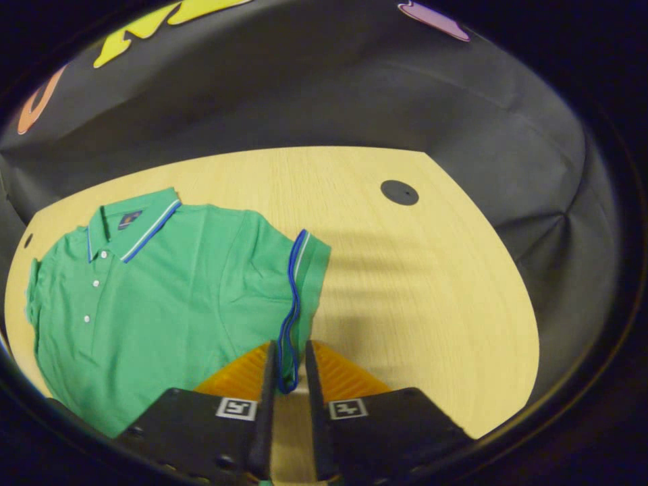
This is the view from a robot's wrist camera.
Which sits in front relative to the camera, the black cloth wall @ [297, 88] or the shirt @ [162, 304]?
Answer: The shirt sits closer.
